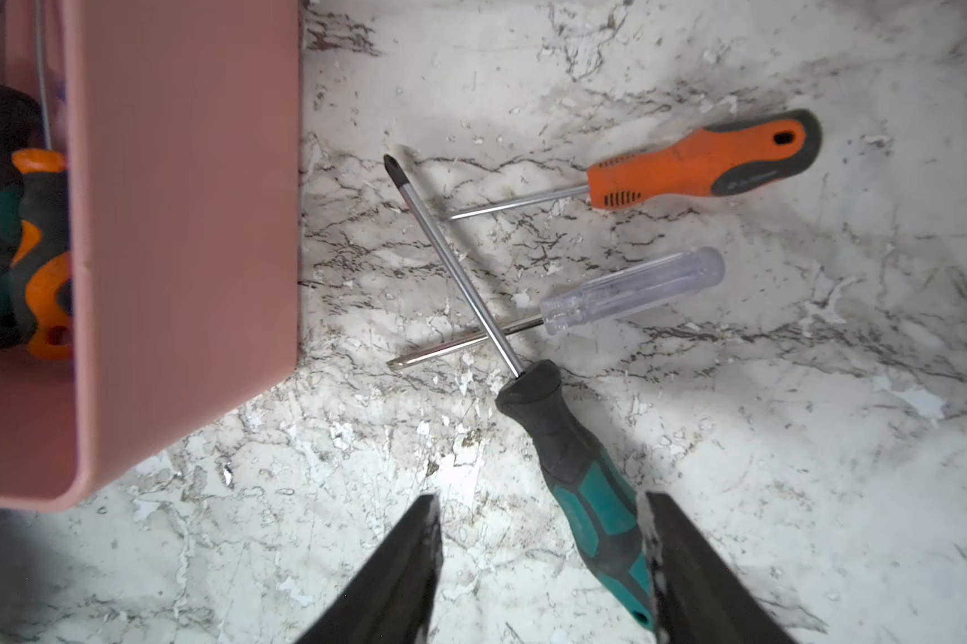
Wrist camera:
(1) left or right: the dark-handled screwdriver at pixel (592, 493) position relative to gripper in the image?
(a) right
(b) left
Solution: (a) right
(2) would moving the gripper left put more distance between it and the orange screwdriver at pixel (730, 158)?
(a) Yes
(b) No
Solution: (a) Yes
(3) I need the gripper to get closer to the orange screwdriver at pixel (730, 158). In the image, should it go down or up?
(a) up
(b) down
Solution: (a) up
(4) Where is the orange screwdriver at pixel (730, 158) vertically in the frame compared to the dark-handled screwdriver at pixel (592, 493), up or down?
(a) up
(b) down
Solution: (a) up
